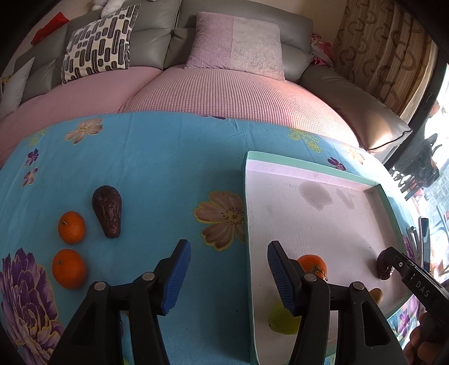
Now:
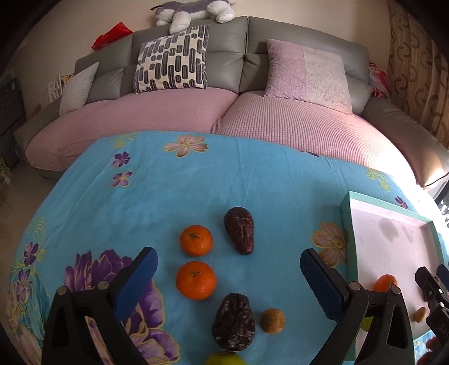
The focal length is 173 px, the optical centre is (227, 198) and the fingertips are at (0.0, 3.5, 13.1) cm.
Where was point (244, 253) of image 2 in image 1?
[110, 236]
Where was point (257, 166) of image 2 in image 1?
[143, 139]
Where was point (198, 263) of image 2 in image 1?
[66, 251]
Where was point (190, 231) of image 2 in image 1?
[62, 218]
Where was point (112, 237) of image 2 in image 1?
[21, 237]
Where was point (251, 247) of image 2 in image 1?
[115, 229]
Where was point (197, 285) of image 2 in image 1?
[62, 273]
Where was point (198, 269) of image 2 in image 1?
[62, 257]
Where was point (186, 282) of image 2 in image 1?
[56, 272]
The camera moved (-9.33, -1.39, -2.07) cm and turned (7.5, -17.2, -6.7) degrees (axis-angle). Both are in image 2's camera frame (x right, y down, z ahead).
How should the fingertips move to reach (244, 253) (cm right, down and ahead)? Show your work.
Same point in image 1: (110, 236)
Lens distortion: too large to triangulate
Depth by eye ≈ 18.0 cm
Right of the camera ≈ 1.9 cm
Down from the camera ≈ 6.0 cm
From the fingertips = (right, down, depth) - fingertips = (1.9, 6.0, 18.0) - (0.0, 3.5, 13.1) = (1.9, 2.5, 4.9) cm
Between the fingers? no
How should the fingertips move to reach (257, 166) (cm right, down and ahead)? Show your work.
Same point in image 1: (143, 139)
Lens distortion: too large to triangulate
Depth by eye ≈ 28.6 cm
Right of the camera = (x - centre x) * depth / focal length = (257 - 227) * 28.6 / 173 = 5.0 cm
Down from the camera = (y - centre y) * depth / focal length = (166 - 198) * 28.6 / 173 = -5.3 cm
From the fingertips = (right, down, depth) - fingertips = (5.0, -5.3, 28.6) - (0.0, 3.5, 13.1) = (5.0, -8.8, 15.5) cm
Between the fingers? no
